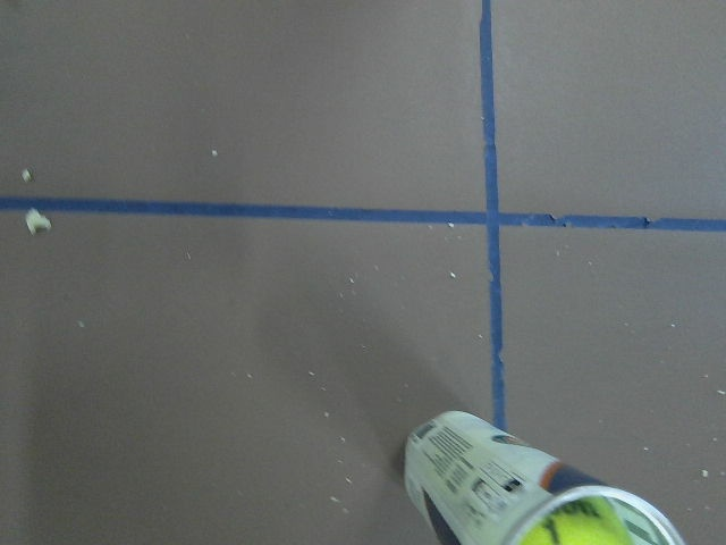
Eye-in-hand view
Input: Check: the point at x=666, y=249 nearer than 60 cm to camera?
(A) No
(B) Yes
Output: B
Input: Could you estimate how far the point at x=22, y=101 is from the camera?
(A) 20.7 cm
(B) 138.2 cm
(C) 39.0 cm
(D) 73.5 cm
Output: C
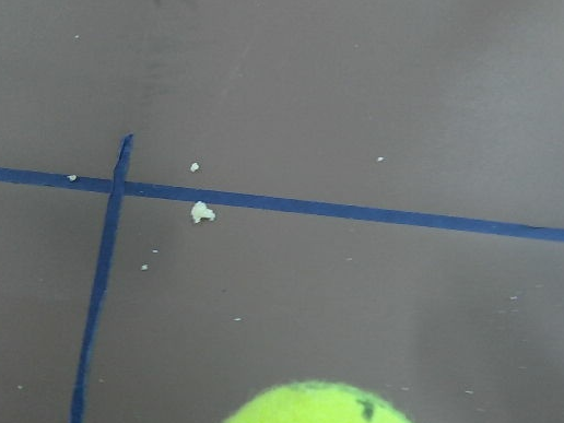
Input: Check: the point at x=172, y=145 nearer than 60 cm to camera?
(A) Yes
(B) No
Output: A
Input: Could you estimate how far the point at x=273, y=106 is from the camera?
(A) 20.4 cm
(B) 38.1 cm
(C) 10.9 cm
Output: B
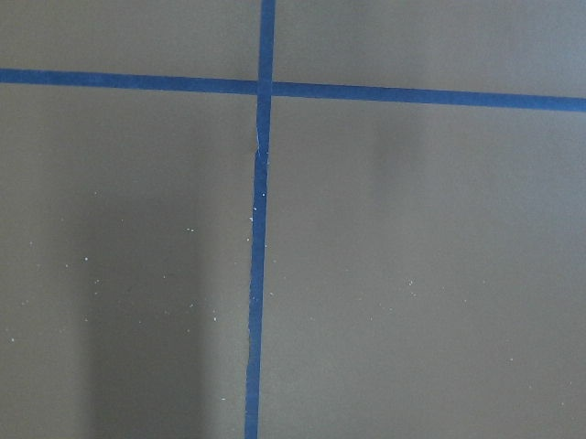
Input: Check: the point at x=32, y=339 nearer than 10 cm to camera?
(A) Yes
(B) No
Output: B
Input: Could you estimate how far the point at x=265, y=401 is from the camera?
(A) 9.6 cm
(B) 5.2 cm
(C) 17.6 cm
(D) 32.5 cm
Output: D
